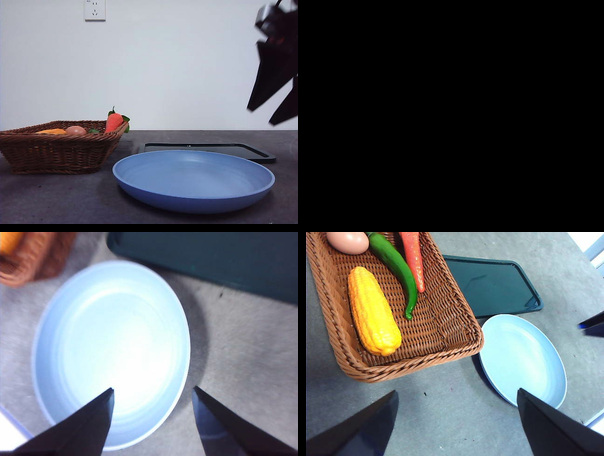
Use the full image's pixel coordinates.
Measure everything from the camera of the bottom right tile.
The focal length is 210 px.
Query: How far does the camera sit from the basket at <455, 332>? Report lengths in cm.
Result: 34.1 centimeters.
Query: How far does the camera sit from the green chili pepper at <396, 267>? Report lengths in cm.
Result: 35.1 centimeters.
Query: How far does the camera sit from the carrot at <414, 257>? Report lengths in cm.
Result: 36.3 centimeters.
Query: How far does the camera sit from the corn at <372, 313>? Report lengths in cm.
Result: 26.5 centimeters.
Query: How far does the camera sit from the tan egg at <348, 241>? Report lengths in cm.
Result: 32.3 centimeters.
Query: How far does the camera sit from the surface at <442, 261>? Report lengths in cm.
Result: 36.5 centimeters.
